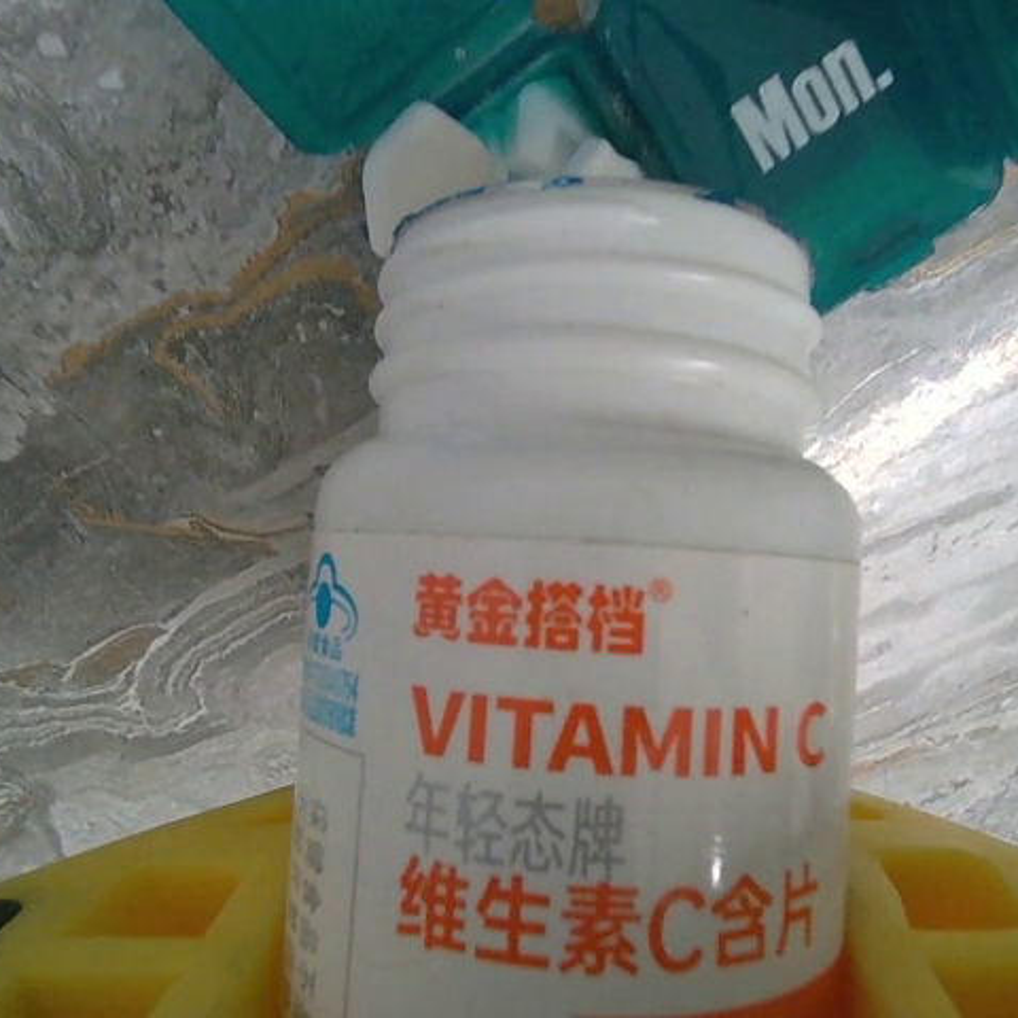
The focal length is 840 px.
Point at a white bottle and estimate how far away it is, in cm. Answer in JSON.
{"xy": [573, 790], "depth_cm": 4.9}
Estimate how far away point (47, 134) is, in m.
0.096
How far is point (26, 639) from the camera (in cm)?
12.0
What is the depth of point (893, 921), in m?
0.062
